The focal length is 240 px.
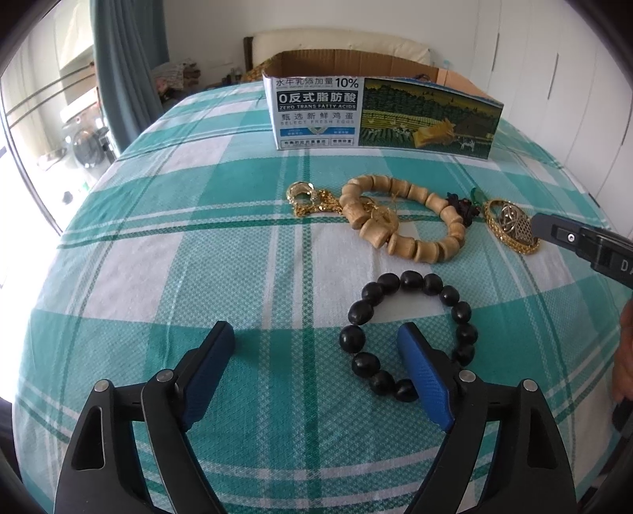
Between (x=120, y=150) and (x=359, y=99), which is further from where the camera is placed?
(x=120, y=150)

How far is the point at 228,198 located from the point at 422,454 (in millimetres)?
213

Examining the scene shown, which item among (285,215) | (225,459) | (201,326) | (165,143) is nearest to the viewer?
(225,459)

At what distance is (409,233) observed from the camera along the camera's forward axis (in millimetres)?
162

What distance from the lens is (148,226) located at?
169 mm

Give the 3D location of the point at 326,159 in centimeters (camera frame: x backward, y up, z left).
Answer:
(-22.2, 10.0, -1.2)

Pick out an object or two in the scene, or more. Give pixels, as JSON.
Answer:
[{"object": "ring", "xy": [309, 198]}, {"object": "wooden bead bracelet", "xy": [404, 222]}, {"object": "black bead bracelet", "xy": [410, 280]}]

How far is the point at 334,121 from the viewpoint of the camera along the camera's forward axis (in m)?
0.213

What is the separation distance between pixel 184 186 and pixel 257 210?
0.299ft

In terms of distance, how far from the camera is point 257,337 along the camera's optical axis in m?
0.117

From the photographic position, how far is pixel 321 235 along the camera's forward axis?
0.523ft

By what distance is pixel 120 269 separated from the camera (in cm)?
14.2

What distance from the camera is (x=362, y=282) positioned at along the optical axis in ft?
0.450

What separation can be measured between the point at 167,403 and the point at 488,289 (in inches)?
7.04

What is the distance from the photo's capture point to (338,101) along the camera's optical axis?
0.195m

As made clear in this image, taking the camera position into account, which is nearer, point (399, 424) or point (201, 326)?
point (399, 424)

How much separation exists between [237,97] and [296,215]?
411mm

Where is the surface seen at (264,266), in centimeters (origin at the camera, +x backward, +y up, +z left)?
(-14.4, -0.3, 3.0)
